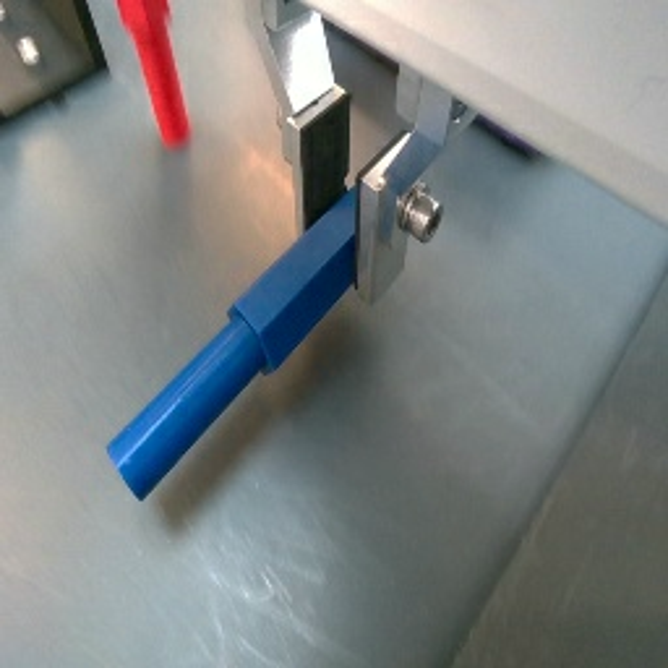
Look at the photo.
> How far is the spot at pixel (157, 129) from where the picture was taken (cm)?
21.3 cm
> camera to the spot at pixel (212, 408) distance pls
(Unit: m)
0.129 m
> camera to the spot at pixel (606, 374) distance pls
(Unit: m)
0.152 m
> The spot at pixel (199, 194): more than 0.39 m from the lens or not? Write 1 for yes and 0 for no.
0
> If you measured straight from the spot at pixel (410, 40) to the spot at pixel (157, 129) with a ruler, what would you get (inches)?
7.1 in
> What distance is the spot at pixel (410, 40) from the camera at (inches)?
2.9 in
